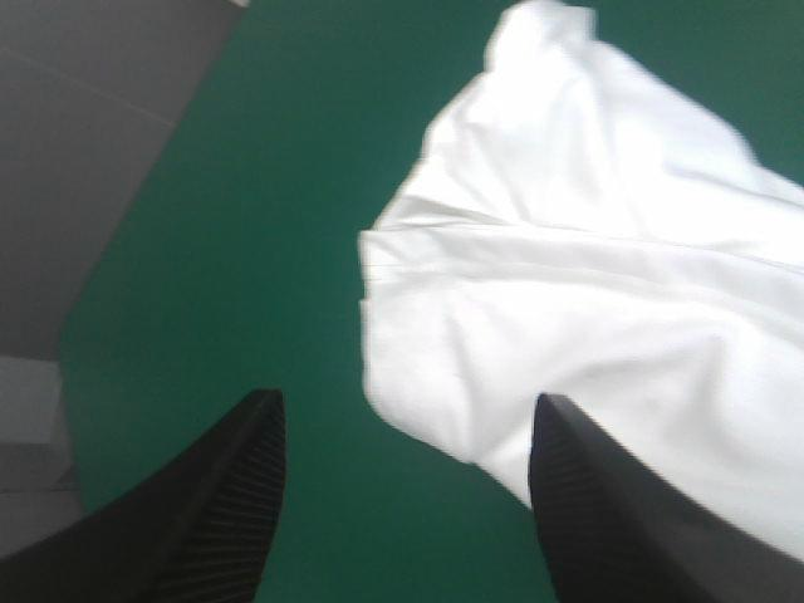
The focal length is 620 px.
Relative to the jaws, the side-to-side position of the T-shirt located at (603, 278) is 8.2 centimeters to the right.
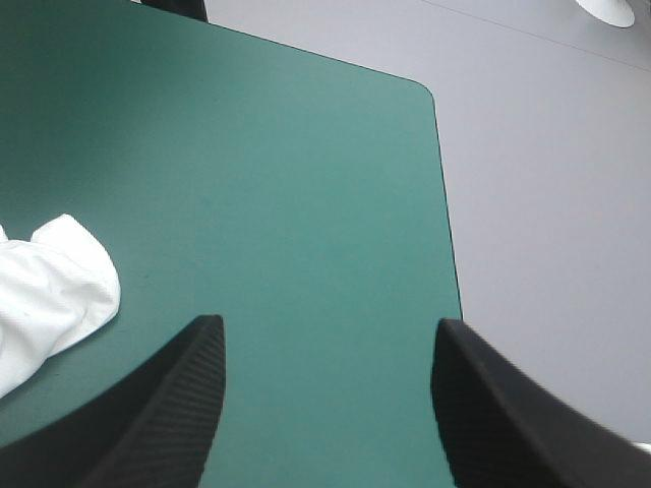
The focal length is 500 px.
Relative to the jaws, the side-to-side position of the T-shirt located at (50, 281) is 23.3 centimeters to the left.
